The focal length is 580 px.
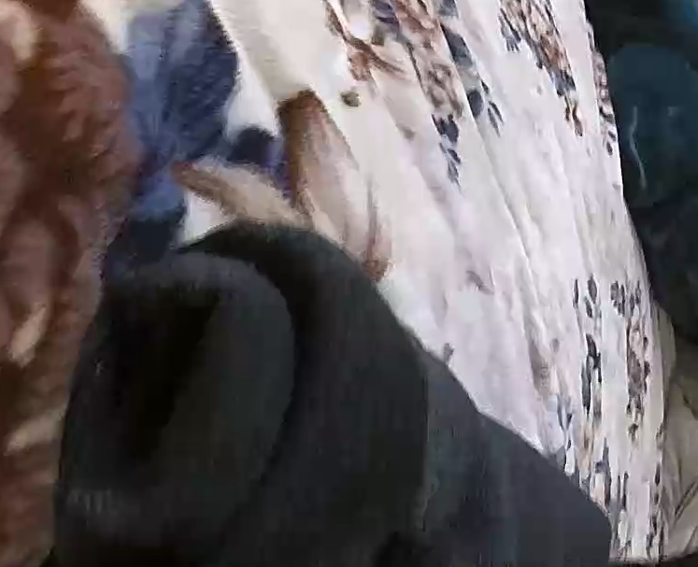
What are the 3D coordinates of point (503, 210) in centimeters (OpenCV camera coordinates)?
(8.3, -4.1, 29.8)

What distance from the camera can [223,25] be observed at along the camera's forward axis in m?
0.147

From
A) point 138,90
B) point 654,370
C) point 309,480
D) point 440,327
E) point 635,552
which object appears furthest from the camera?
point 654,370

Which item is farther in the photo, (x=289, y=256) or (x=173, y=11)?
(x=173, y=11)

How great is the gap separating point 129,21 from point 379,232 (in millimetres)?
105

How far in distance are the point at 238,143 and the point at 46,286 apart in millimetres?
68

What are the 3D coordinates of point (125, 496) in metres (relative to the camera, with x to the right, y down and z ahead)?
(-0.034, 0.032, 0.079)

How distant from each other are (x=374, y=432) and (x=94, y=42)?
0.100m

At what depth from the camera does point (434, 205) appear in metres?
0.231

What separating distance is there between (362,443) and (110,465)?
0.041m

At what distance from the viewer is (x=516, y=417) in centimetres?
27.3

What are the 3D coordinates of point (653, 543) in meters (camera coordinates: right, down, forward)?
(0.508, 0.380, 0.756)

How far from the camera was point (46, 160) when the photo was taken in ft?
0.316

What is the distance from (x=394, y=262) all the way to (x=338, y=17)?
0.309 feet

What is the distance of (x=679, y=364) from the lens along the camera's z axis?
1019mm

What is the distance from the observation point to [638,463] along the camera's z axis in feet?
2.013

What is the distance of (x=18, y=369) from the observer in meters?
0.086

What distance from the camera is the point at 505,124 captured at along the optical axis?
0.333 meters

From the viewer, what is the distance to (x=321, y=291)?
0.095 metres

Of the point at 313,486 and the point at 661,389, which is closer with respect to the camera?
the point at 313,486

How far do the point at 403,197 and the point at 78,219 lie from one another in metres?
0.131

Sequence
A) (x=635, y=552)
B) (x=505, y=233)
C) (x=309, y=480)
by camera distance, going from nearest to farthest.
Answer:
(x=309, y=480), (x=505, y=233), (x=635, y=552)

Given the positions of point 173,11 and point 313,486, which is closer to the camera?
point 313,486
